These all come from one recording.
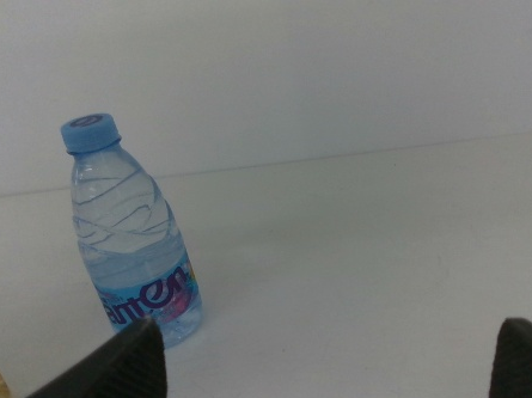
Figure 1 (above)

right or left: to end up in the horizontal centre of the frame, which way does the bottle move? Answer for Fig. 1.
Right.
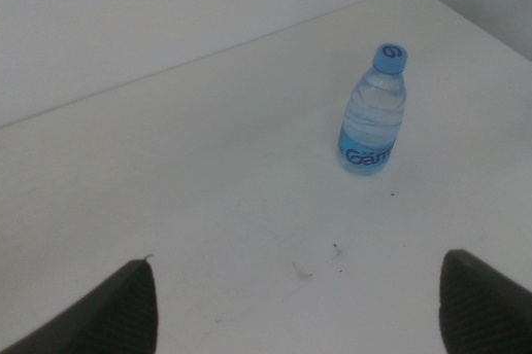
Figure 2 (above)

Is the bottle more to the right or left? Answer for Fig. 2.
Right.
